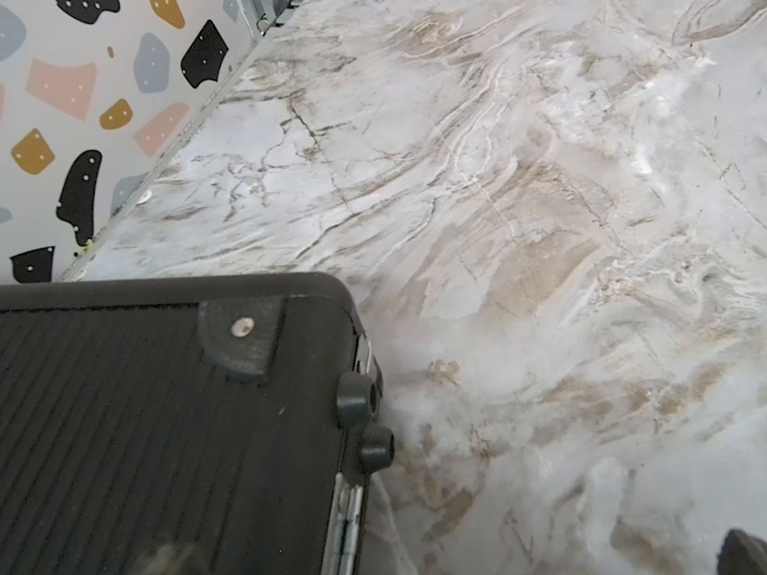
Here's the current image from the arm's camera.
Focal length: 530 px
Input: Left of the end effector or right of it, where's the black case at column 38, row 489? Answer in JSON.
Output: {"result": "left"}
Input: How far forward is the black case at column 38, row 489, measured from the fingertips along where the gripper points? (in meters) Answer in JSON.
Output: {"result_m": 0.025}
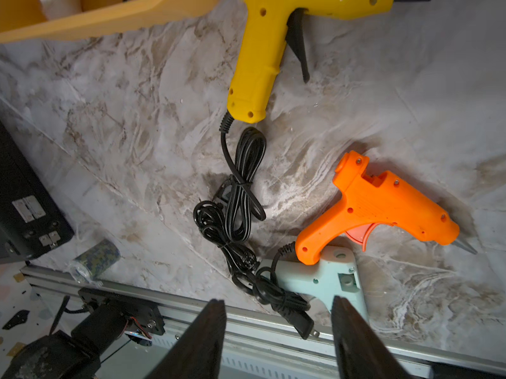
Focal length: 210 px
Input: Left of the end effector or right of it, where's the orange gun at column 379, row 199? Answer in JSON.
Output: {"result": "right"}
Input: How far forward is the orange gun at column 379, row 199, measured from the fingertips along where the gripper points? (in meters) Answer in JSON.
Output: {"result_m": 0.084}
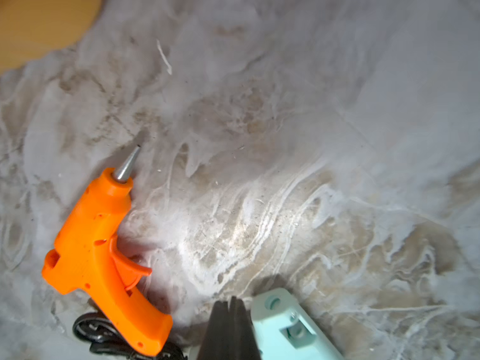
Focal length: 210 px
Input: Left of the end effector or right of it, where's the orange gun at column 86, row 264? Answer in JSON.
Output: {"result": "left"}
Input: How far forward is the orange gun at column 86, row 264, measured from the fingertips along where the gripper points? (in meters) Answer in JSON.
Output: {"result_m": 0.046}
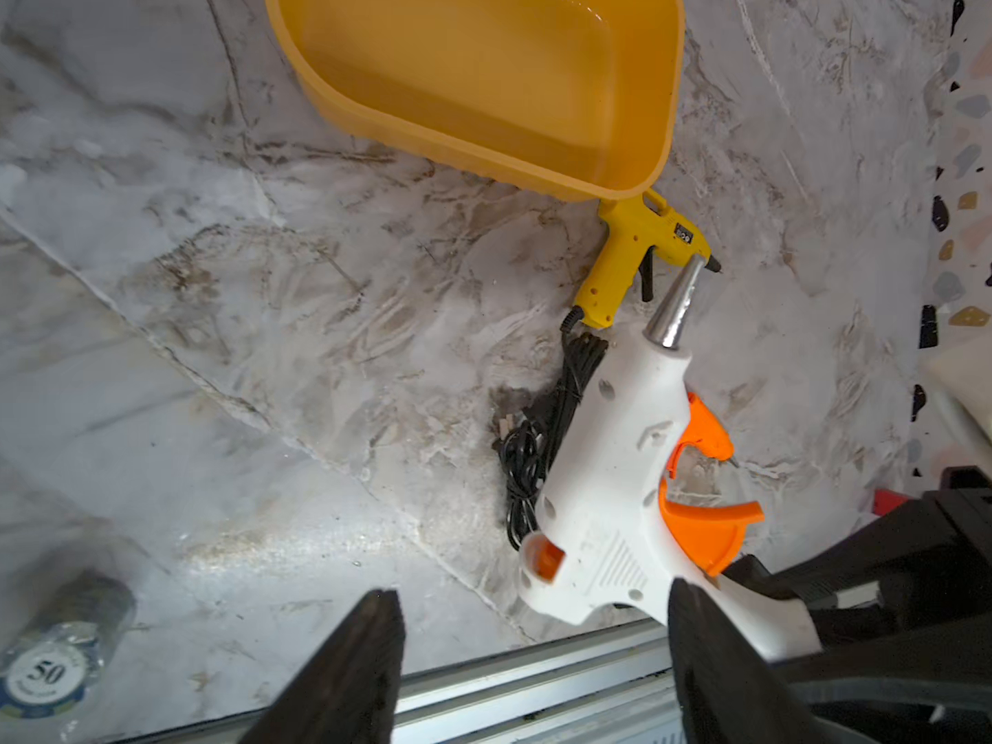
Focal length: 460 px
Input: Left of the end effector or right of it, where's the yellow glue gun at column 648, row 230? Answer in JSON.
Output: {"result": "right"}
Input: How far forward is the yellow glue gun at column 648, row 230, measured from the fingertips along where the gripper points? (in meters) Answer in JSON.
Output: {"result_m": 0.301}
